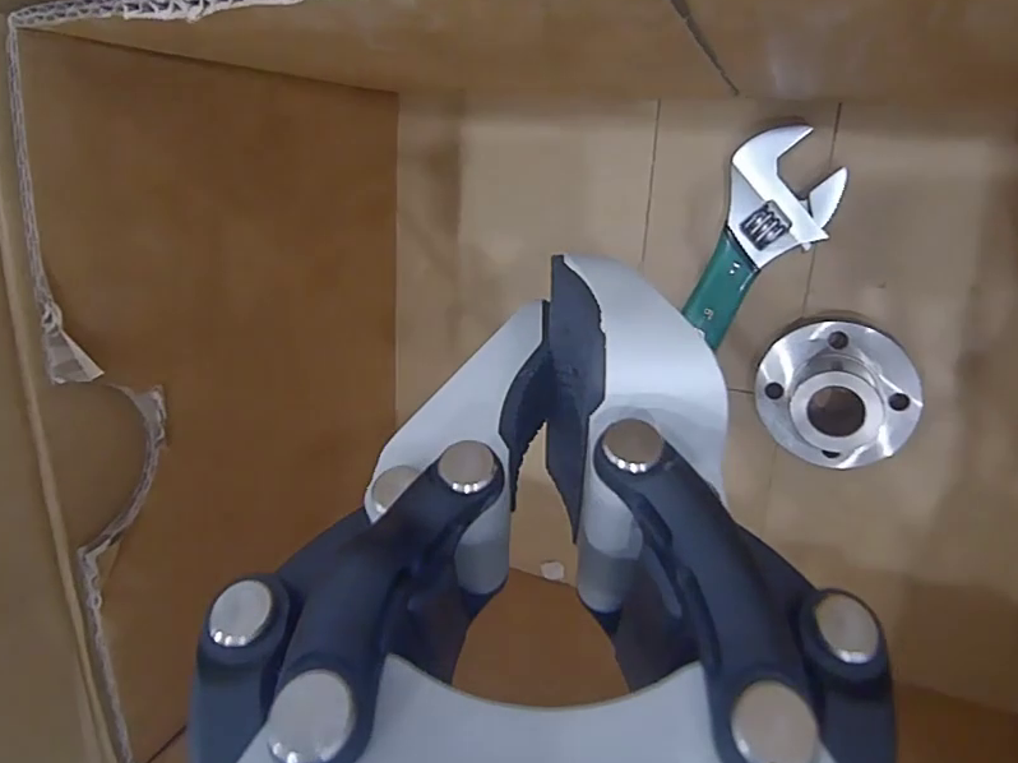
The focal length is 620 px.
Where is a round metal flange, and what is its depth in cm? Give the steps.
Position in the image: (838, 391)
Opposite edges: (755, 394), (921, 394)
Size in the image = 921 - 755 = 166 px
Physical size ≈ 5.8 cm
Distance from the camera = focal length * physical size / size in the image = 620 * 5.8 / 166 = 21.7 cm
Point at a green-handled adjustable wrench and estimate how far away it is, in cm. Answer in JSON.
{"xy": [769, 222], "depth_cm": 21.8}
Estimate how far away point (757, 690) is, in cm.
5.8
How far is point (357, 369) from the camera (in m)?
0.269
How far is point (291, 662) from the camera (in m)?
0.063
